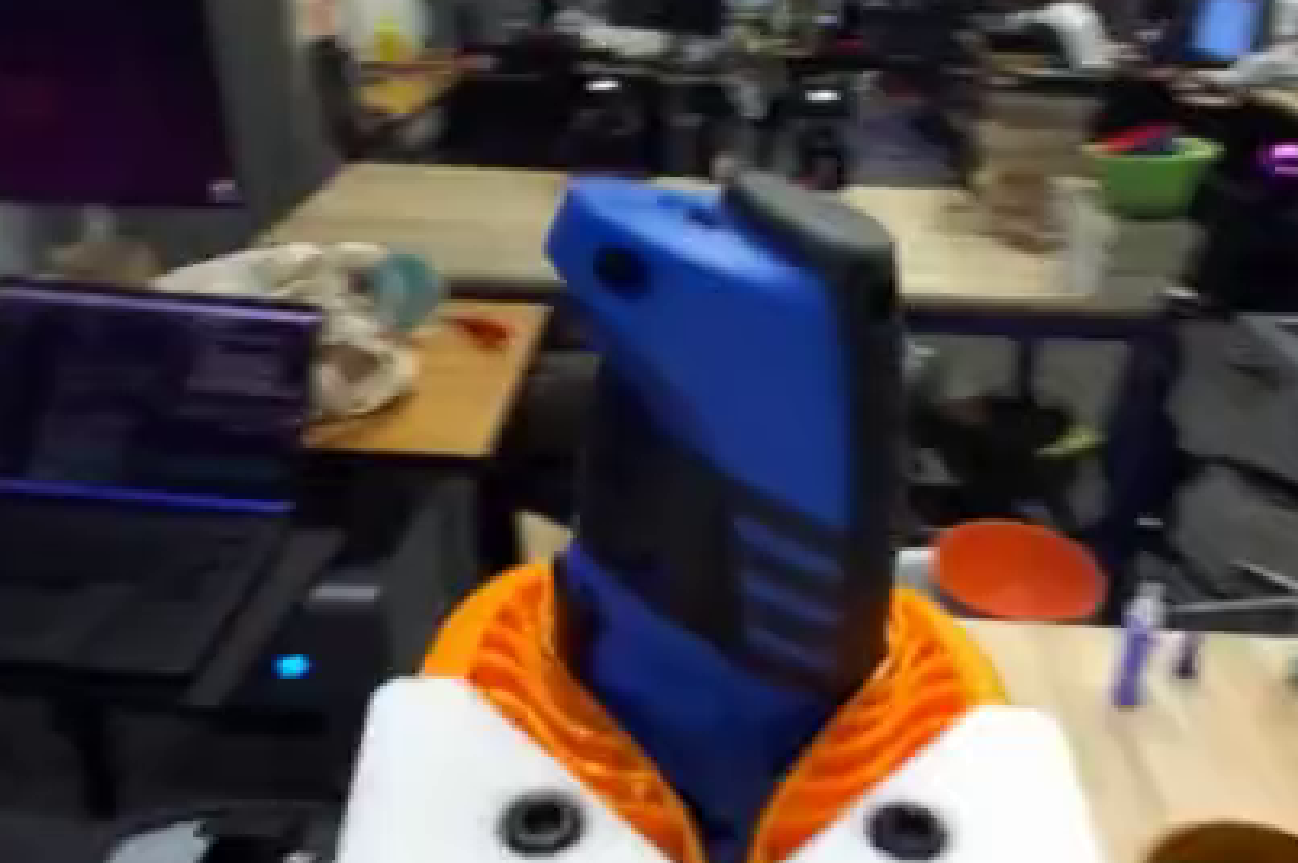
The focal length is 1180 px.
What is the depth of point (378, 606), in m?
1.341
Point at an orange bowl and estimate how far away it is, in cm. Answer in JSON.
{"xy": [1016, 571], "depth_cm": 113.2}
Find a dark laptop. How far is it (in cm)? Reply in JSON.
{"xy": [85, 545], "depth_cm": 90.9}
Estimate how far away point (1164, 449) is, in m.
2.188
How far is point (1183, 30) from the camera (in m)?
4.102
